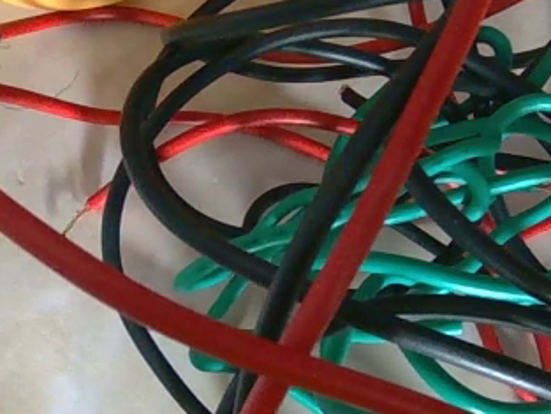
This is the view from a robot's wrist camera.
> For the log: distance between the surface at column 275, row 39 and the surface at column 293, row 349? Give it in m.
That's roughly 0.072 metres.
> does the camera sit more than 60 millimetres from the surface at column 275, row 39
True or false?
true
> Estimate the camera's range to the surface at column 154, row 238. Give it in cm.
Estimated at 14.5 centimetres.
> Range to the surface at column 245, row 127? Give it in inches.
Close to 6.0 inches.
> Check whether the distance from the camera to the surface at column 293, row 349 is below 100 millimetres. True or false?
true
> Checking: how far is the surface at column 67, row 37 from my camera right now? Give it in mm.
158 millimetres from the camera.
